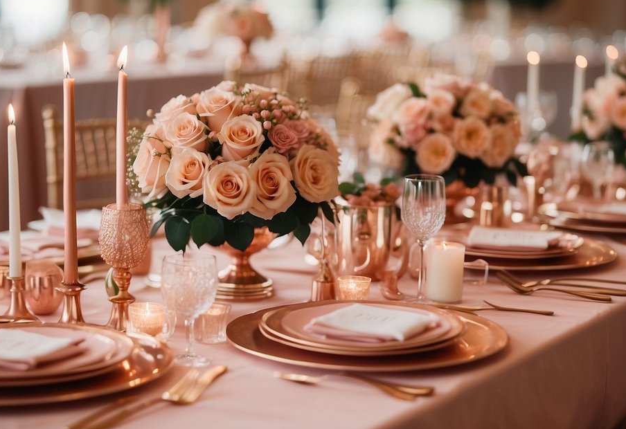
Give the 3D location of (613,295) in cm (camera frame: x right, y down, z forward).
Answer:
(53, 14, 179)

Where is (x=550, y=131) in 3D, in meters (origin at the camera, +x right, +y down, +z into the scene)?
(1.56, -0.55, 6.61)

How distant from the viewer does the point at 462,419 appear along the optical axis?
129 centimetres

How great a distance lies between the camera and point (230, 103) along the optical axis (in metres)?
1.67

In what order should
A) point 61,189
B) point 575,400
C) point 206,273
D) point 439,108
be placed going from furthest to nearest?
point 61,189 > point 439,108 > point 575,400 > point 206,273

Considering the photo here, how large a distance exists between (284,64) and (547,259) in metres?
3.35

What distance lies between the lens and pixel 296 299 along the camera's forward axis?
176cm

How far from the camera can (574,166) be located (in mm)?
3075

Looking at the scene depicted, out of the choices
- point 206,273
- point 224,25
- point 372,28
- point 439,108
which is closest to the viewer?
point 206,273

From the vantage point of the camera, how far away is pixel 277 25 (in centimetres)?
1174

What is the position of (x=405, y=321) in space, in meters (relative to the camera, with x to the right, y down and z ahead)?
(0.13, 0.15, 1.42)

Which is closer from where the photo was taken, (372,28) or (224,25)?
(224,25)

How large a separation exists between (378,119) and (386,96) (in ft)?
0.20

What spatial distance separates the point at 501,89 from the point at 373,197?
17.5ft

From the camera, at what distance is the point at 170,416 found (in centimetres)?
116

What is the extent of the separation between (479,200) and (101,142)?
277 centimetres

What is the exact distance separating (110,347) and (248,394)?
0.68 feet

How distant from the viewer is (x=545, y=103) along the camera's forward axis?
4.22m

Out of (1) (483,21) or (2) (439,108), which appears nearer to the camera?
(2) (439,108)

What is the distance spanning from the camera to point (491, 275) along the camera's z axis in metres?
1.96

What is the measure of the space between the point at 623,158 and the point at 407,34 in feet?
18.6

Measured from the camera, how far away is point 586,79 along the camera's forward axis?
7172 mm

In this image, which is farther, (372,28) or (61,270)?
(372,28)
